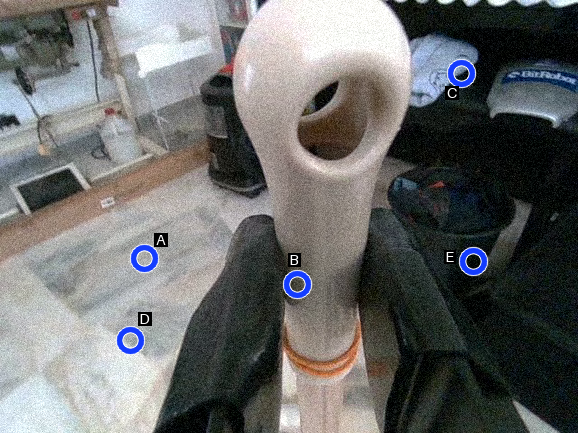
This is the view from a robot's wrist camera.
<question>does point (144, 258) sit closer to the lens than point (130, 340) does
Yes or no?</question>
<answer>no</answer>
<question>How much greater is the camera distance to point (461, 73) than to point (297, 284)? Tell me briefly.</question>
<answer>The distance from the camera to point (461, 73) exceeds that to point (297, 284) by 860 mm.</answer>
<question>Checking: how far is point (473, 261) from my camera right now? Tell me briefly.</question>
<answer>The distance from the camera to point (473, 261) is 866 mm.</answer>
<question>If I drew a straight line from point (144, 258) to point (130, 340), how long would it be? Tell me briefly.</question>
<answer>Taking depth into account, point (144, 258) and point (130, 340) are 300 mm apart.</answer>
